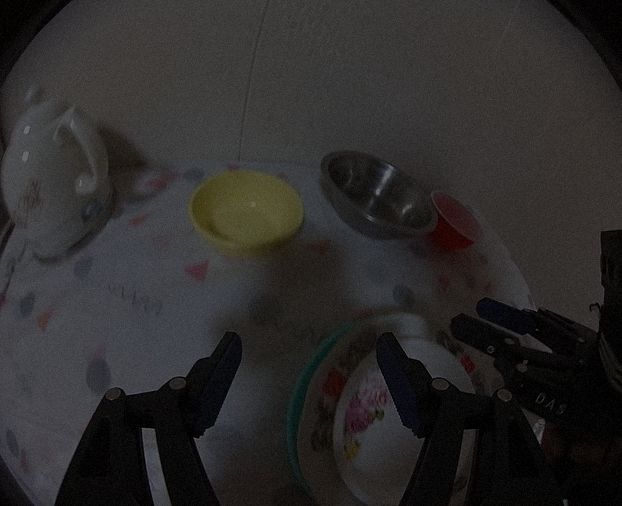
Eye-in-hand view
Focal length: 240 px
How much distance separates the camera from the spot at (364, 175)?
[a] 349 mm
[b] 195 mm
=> [a] 349 mm
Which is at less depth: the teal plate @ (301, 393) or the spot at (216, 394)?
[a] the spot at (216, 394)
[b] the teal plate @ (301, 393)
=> [a] the spot at (216, 394)
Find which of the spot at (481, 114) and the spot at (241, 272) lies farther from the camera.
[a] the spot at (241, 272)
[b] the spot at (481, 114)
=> [b] the spot at (481, 114)
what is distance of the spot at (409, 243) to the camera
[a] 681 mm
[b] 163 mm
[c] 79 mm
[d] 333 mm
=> [d] 333 mm
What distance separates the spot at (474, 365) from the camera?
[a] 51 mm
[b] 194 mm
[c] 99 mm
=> [b] 194 mm
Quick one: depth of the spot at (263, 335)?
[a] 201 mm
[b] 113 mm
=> [a] 201 mm
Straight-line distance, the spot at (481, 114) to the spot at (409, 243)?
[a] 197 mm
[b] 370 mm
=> [b] 370 mm
